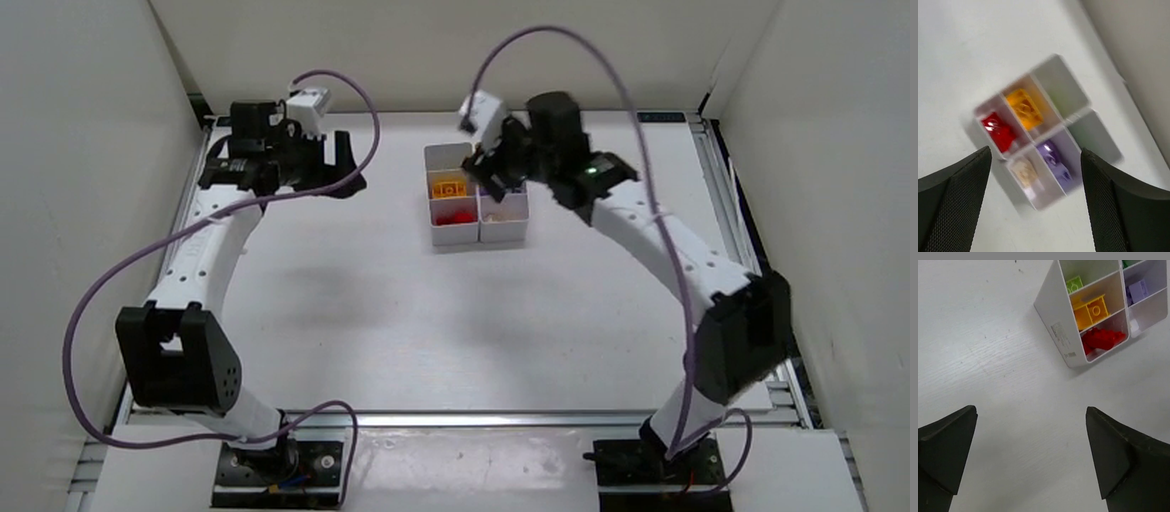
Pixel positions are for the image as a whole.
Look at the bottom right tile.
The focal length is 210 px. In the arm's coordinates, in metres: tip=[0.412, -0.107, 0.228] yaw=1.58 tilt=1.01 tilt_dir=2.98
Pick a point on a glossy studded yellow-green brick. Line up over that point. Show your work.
Glossy studded yellow-green brick: at (1073, 285)
Going straight down, the gripper lands at: (1002, 410)
Gap right in the picture ≈ 0.108 m
Gap up in the picture ≈ 0.209 m
Picture right, in the arm's axes = (cos(yaw), sin(yaw)) = (cos(1.58), sin(1.58)) = (-0.009, 1.000)
Picture up, in the arm's axes = (-sin(yaw), cos(yaw)) = (-1.000, -0.009)
Move = gap right * picture right + gap up * picture up = 0.108 * (-0.009, 1.000) + 0.209 * (-1.000, -0.009) = (-0.210, 0.106) m
New position = tip + move = (0.412, -0.107) + (-0.210, 0.106) = (0.202, -0.001) m
Length of the move = sqrt((-0.210)^2 + 0.106^2) = 0.235 m
Already lined up (within 0.02 m)? 0.235 >= 0.02, so no
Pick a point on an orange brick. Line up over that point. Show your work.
Orange brick: at (1090, 310)
Going straight down, the gripper lands at: (1002, 410)
Gap right in the picture ≈ 0.115 m
Gap up in the picture ≈ 0.146 m
Picture right, in the arm's axes = (cos(yaw), sin(yaw)) = (cos(1.58), sin(1.58)) = (-0.009, 1.000)
Picture up, in the arm's axes = (-sin(yaw), cos(yaw)) = (-1.000, -0.009)
Move = gap right * picture right + gap up * picture up = 0.115 * (-0.009, 1.000) + 0.146 * (-1.000, -0.009) = (-0.147, 0.114) m
New position = tip + move = (0.412, -0.107) + (-0.147, 0.114) = (0.265, 0.007) m
Length of the move = sqrt((-0.147)^2 + 0.114^2) = 0.186 m
Already lined up (within 0.02 m)? 0.186 >= 0.02, so no
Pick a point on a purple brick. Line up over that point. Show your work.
Purple brick: at (1136, 288)
Going straight down, the gripper lands at: (1002, 410)
Gap right in the picture ≈ 0.219 m
Gap up in the picture ≈ 0.211 m
Picture right, in the arm's axes = (cos(yaw), sin(yaw)) = (cos(1.58), sin(1.58)) = (-0.009, 1.000)
Picture up, in the arm's axes = (-sin(yaw), cos(yaw)) = (-1.000, -0.009)
Move = gap right * picture right + gap up * picture up = 0.219 * (-0.009, 1.000) + 0.211 * (-1.000, -0.009) = (-0.213, 0.217) m
New position = tip + move = (0.412, -0.107) + (-0.213, 0.217) = (0.199, 0.110) m
Length of the move = sqrt((-0.213)^2 + 0.217^2) = 0.304 m
Already lined up (within 0.02 m)? 0.304 >= 0.02, so no
